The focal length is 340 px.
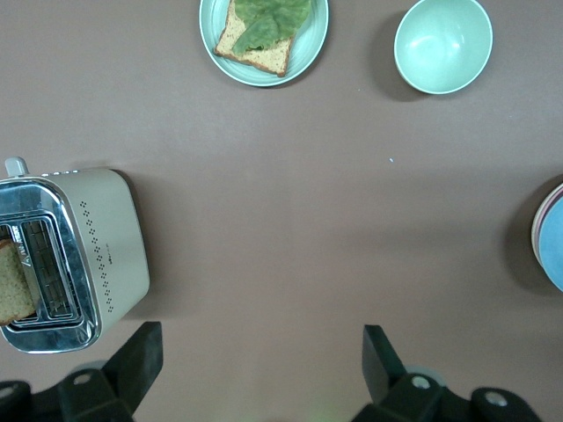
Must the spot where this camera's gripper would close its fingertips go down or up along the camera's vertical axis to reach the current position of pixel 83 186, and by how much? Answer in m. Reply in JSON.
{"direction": "up", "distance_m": 0.102}

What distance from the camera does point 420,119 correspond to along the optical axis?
1.798 feet

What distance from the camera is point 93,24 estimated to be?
0.553 metres

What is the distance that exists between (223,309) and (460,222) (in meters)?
0.449

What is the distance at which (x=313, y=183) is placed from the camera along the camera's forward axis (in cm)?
58.1

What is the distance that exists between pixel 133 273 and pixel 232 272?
16.8cm

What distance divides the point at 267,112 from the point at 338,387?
52.8cm

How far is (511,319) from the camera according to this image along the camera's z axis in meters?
0.603

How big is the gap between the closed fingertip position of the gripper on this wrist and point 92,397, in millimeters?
81

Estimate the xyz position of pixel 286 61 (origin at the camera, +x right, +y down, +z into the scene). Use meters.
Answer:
(0.003, -0.236, 0.524)

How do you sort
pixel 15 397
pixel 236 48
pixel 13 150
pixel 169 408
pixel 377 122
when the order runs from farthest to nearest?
pixel 169 408
pixel 13 150
pixel 377 122
pixel 236 48
pixel 15 397

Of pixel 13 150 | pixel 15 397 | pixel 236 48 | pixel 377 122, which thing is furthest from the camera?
pixel 13 150

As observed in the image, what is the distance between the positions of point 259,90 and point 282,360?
1.622 feet

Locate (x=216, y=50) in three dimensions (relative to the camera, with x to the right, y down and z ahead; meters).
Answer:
(-0.104, -0.254, 0.524)

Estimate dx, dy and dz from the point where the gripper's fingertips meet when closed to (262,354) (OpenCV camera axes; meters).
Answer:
(-0.031, 0.207, 0.489)

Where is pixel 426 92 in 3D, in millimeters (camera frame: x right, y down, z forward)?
(208, -179, 496)

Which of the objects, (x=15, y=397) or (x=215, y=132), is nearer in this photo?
(x=15, y=397)

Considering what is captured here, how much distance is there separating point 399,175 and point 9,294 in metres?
0.597

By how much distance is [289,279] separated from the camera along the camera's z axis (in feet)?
2.028

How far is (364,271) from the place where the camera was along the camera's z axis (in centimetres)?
60.6

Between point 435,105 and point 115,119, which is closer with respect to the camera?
point 435,105

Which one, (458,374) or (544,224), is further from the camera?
(458,374)

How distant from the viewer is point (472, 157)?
554 millimetres

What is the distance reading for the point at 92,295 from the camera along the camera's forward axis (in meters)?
0.463

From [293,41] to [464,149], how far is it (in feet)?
1.063

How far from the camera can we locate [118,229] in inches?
21.04

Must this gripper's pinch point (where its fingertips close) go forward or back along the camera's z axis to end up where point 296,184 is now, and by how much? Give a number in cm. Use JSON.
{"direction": "forward", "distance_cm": 41.9}
